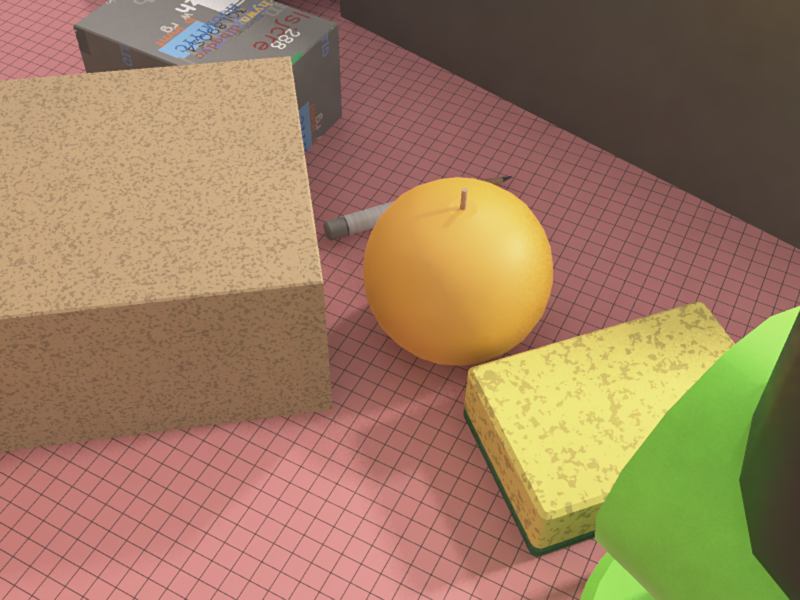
distance the spot at 778,26 to the sponge at 582,415 (centimeters)	19
foreground pick, the sponge at 582,415 vs the spot at 750,112	sponge at 582,415
the spot at 140,135 depth (from camera) (centimeters)	39
foreground pick, the spot at 88,0 vs the spot at 503,389	spot at 503,389
